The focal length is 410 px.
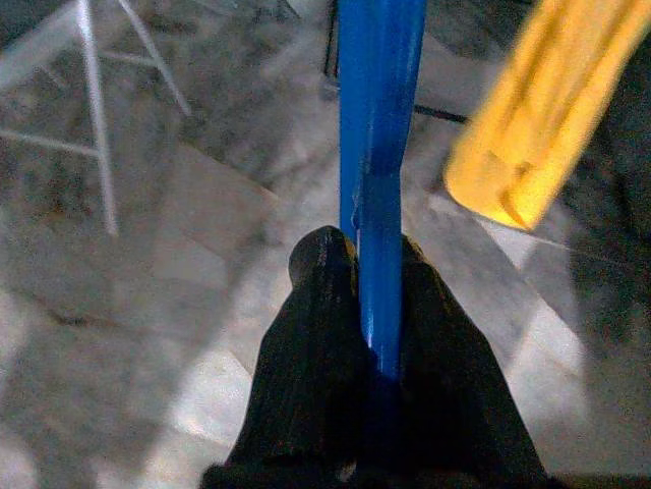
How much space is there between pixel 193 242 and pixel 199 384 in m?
0.287

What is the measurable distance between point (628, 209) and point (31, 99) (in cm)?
144.3

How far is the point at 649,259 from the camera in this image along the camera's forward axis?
2.798 feet

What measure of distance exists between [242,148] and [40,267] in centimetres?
49.2

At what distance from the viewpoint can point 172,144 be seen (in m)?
0.981

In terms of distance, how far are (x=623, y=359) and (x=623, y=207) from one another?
34.5 cm

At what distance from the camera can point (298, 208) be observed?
899 millimetres

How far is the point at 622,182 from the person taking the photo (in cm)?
89.7

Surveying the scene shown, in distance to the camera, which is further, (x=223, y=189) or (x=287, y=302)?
(x=223, y=189)

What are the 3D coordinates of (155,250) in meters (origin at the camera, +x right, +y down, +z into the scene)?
(-0.350, 0.018, 0.845)

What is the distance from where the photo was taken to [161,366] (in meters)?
0.729

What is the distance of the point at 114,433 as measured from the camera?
670mm

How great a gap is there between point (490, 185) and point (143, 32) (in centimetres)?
70.8

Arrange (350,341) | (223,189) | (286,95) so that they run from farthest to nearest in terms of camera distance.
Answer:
(286,95) > (223,189) > (350,341)

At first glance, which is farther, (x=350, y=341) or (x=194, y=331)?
(x=194, y=331)

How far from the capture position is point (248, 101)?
106.6cm

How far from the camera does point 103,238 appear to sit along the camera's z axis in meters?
0.857

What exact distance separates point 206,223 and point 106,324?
0.272 metres

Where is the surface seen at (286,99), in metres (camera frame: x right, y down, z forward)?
(-0.102, -0.370, 1.072)

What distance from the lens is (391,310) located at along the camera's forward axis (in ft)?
0.209

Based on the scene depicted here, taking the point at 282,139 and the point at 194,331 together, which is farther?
the point at 282,139

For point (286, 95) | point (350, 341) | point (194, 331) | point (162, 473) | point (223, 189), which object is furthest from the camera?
point (286, 95)

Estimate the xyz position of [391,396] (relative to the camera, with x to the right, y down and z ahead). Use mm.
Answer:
(10, 23, 62)
